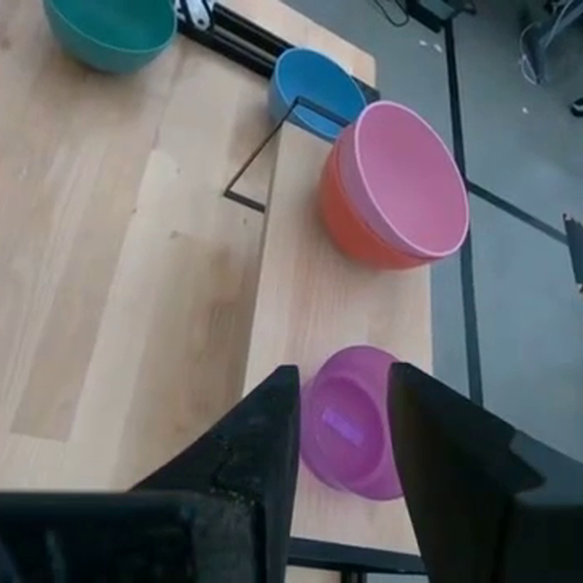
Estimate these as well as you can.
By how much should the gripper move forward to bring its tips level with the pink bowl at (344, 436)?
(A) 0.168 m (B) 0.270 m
B
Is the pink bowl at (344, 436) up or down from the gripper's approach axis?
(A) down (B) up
A
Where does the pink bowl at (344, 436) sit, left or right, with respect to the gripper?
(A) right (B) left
A
